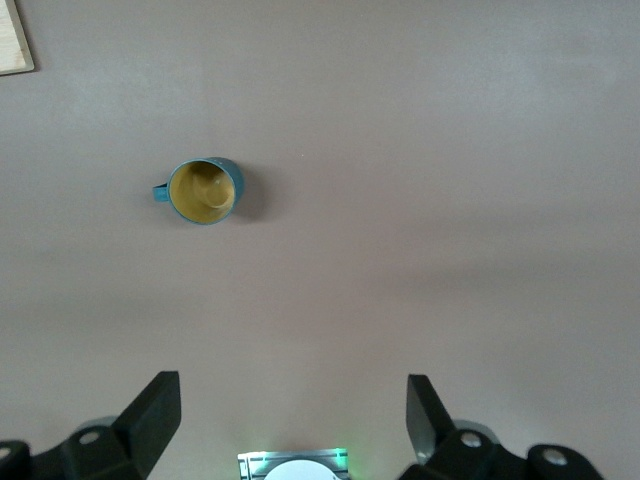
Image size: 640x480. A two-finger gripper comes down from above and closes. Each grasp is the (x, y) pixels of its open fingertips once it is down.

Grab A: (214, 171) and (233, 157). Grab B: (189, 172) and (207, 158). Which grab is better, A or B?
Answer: A

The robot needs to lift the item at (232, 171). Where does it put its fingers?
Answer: [[222, 176], [238, 162]]

